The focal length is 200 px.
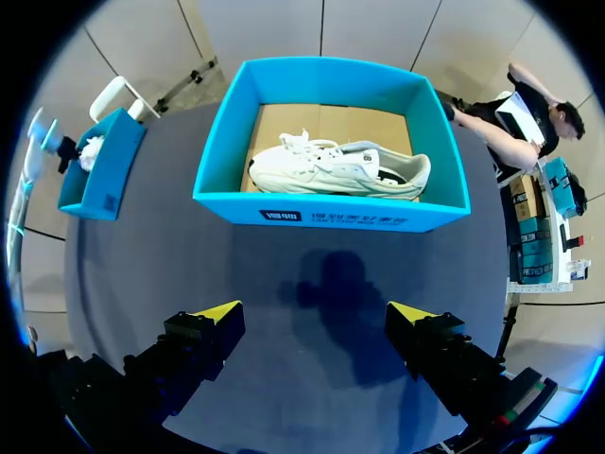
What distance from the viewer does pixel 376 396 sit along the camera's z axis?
28.9 cm

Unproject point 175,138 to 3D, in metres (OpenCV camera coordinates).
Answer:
(-0.372, -0.249, 0.388)

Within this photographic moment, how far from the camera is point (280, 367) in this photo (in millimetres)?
302

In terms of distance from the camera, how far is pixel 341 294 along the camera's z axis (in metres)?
0.33

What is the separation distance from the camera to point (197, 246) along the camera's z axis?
1.114 ft

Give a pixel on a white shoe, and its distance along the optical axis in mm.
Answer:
(336,171), 256 mm

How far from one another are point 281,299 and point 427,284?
0.910 ft

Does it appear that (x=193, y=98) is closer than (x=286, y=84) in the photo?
No

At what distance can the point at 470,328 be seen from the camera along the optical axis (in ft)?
1.03

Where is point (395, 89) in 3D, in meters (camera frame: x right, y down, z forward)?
(0.171, -0.306, 0.319)

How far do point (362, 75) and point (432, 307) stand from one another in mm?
484

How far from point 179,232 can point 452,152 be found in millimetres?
526

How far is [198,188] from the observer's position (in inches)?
8.39

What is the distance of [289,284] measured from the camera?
33.2 centimetres

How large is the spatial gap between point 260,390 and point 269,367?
65 mm

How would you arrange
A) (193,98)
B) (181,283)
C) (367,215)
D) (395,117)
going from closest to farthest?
(367,215) < (181,283) < (395,117) < (193,98)

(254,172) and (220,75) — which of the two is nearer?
(254,172)

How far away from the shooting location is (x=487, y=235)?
35.5cm

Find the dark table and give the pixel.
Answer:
[285,274]
